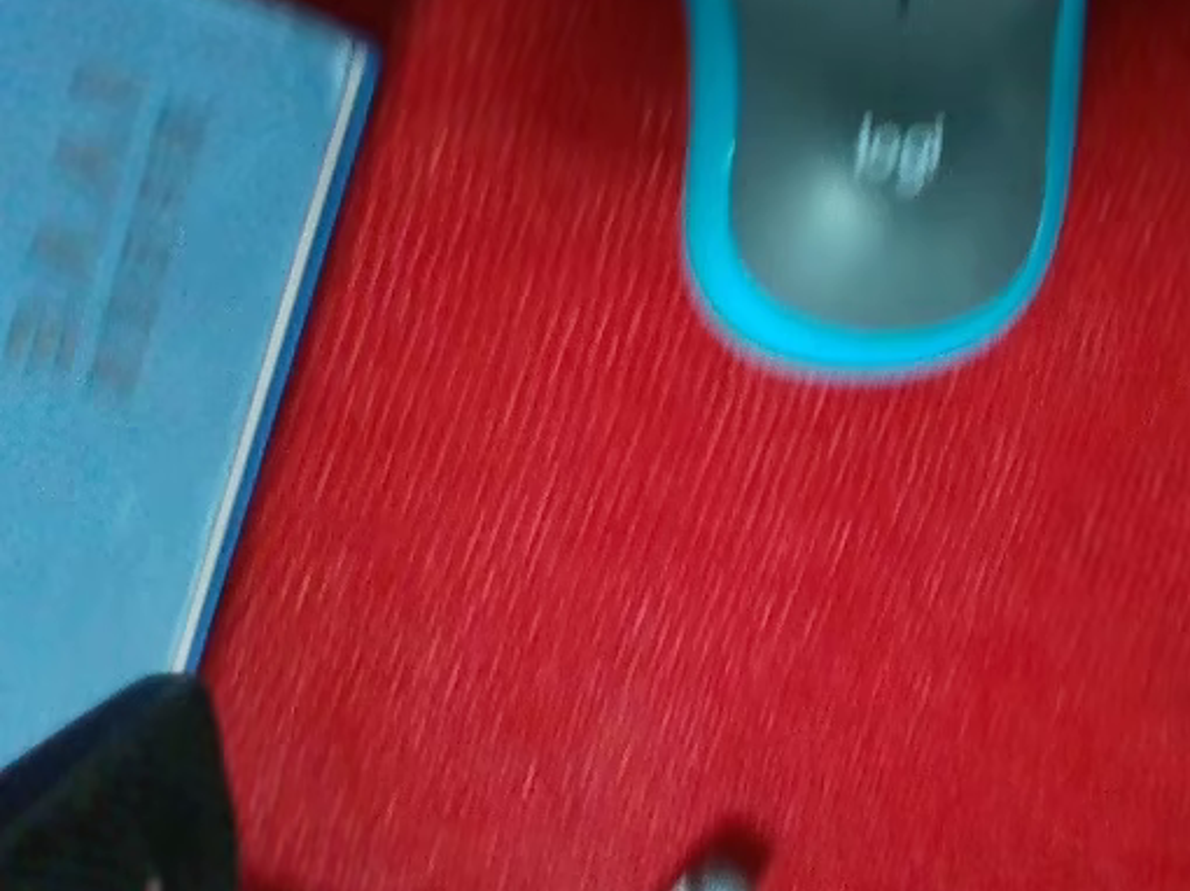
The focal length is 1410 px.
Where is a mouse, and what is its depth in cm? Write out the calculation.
Pixel: (887, 94)
Endpoints: (691, 115), (1076, 115)
Apparent span = 1076 − 691 = 385 px
Physical span ≈ 5.3 cm
Depth = focal length × physical span / apparent span = 1410 × 5.3 / 385 = 19.4 cm
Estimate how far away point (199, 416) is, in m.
0.204
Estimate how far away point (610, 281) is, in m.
0.211
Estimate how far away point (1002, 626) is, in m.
0.228
